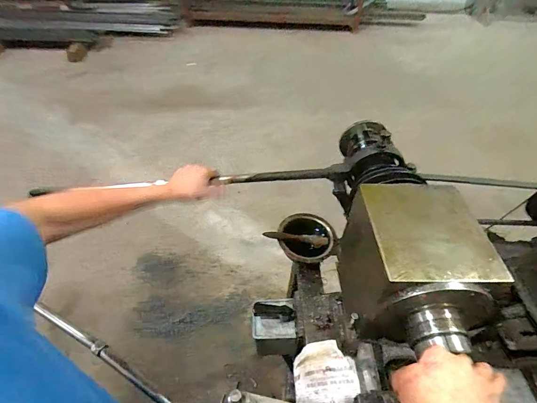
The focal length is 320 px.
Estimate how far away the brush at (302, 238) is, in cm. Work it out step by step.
Opposite edges: (263, 235), (329, 241)
True size across the view ≈ 15.0 cm
Apparent size = √((329 − 263)² + (241 − 235)²) = 66 px
Distance from the camera = focal length × true size ÷ apparent size = 320 × 15.0 ÷ 66 = 72.7 cm
